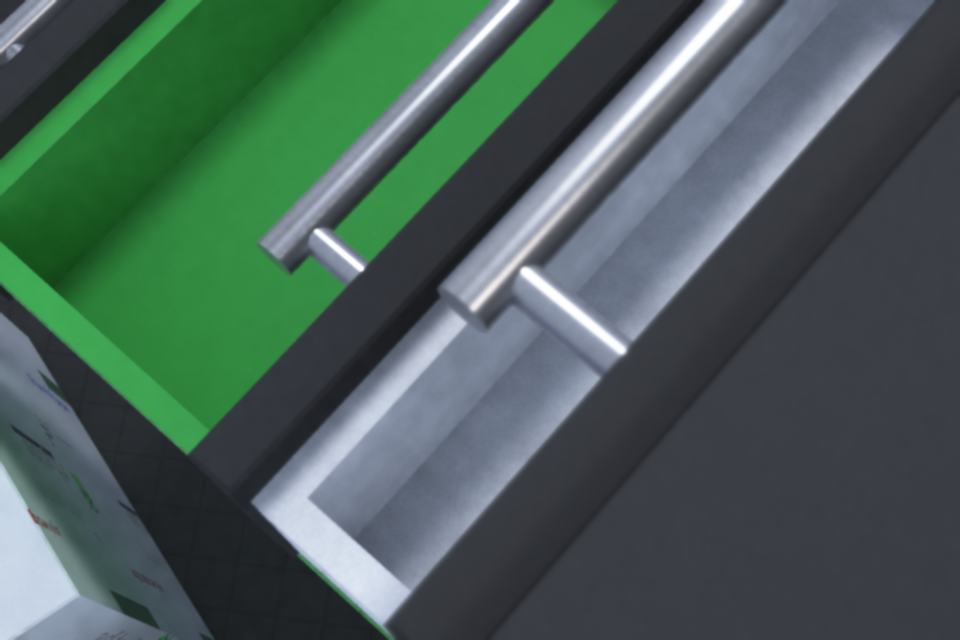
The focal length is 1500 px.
Question: What's the distance to the surface at (139,540) from the camera position? Use a full sentence.
Answer: Relative to the camera, the surface at (139,540) sits at a depth of 0.610 metres.

Question: what depth is the surface at (26,355) at
Use a full sentence.
Answer: The surface at (26,355) has a depth from the camera of 0.637 metres.

Question: What's the distance to the surface at (91,617) from the camera position? Use a full sentence.
Answer: Relative to the camera, the surface at (91,617) sits at a depth of 0.455 metres.

Question: What is the depth value of the surface at (52,377)? Use a full sentence.
Answer: In camera coordinates, the surface at (52,377) has a depth of 0.672 metres.

Question: From where this photo was taken, how far away is the surface at (59,475)? Use a full sentence.
Answer: The surface at (59,475) is at a depth of 0.524 metres.

Question: For the surface at (54,268) and the surface at (858,83), whose distance to the camera is larger? Use a full sentence.
Answer: From the camera's viewpoint, the farther of the surface at (54,268) and the surface at (858,83) is the surface at (54,268).

Question: Measure the straight-line distance from the surface at (139,540) to the surface at (91,617). Use a full sentence.
Answer: Taking depth into account, the surface at (139,540) and the surface at (91,617) are 0.157 metres apart.

